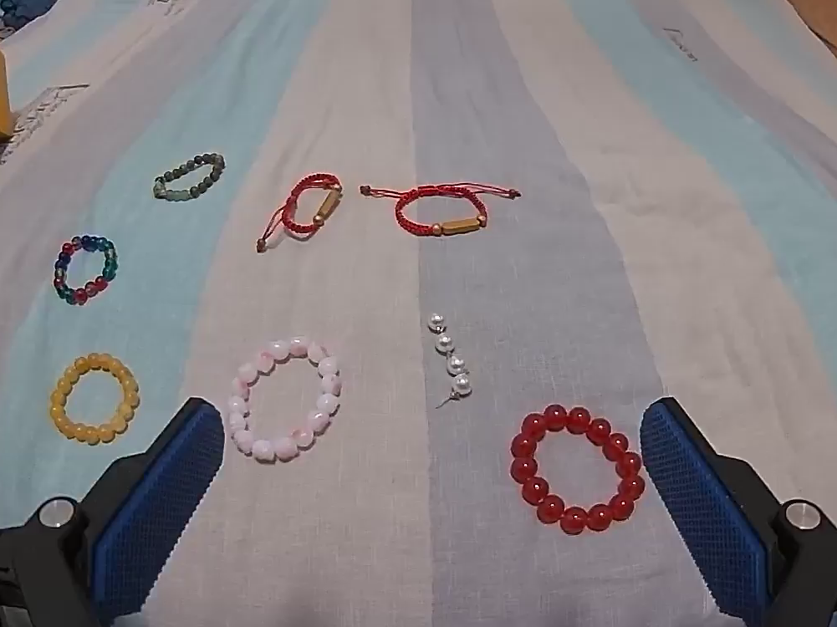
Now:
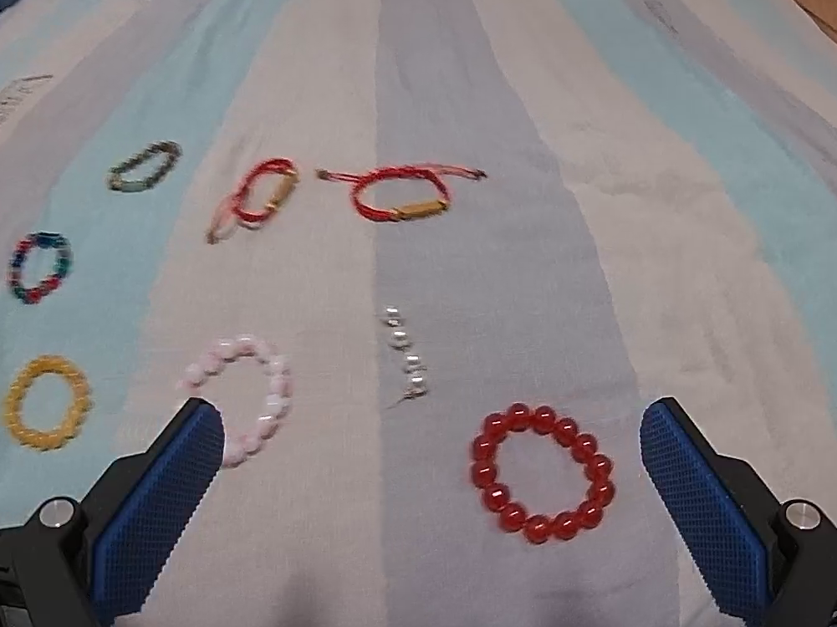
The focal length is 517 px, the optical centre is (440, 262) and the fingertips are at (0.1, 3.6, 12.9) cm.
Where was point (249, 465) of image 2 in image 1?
[302, 459]
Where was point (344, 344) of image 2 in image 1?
[391, 348]
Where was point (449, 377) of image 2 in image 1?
[491, 380]
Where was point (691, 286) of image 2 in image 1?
[711, 299]
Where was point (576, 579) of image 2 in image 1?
[610, 567]
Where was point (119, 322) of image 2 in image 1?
[168, 323]
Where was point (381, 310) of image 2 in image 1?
[426, 317]
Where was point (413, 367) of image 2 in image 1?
[457, 370]
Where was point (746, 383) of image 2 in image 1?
[764, 391]
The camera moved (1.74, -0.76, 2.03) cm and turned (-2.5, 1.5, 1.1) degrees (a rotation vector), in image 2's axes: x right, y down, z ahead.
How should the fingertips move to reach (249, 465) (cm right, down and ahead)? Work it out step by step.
In image 1: (302, 459)
Lens distortion: too large to triangulate
Depth ~ 22.9 cm
Right of the camera ~ -9.4 cm
Down from the camera ~ 10.0 cm
From the fingertips = (right, down, depth) - fingertips = (-9.4, 10.0, 22.9) - (0.1, 3.6, 12.9) = (-9.5, 6.4, 10.0) cm
Between the fingers? no
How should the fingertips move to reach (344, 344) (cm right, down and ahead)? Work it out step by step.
In image 1: (391, 348)
Lens distortion: small
With the camera's turn undone = (391, 348) rotated by (2.5, -1.5, -1.1) degrees = (379, 326)
Disparity in x = 379 - 344 = 35 px
Pixels from centre = 379 - 440 = -61 px
Depth = (focal length * move right - pixels from centre * move ahead) / disparity = (517 * 1.74 - (-61) * 2.03) / 35 = (899.58 - (-123.83)) / 35 = 1023.41 / 35 = 29.2 cm
Right of the camera = (x - centre x) * depth / focal length = (344 - 440) * 29.2 / 517 = -5.4 cm
Down from the camera = (y - centre y) * depth / focal length = (344 - 262) * 29.2 / 517 = 4.6 cm
From the fingertips = (right, down, depth) - fingertips = (-5.4, 4.6, 29.2) - (0.1, 3.6, 12.9) = (-5.5, 1.0, 16.3) cm
Between the fingers? no
